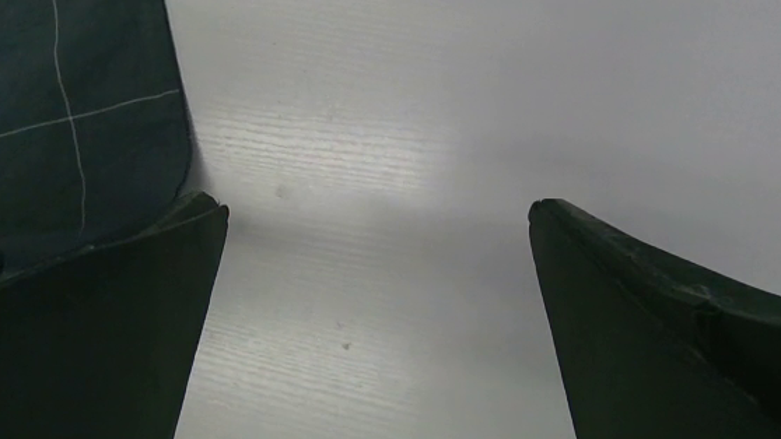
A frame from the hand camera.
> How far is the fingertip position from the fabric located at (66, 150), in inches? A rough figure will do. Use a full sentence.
The fabric located at (66, 150) lies roughly 11 inches from the fingertips.
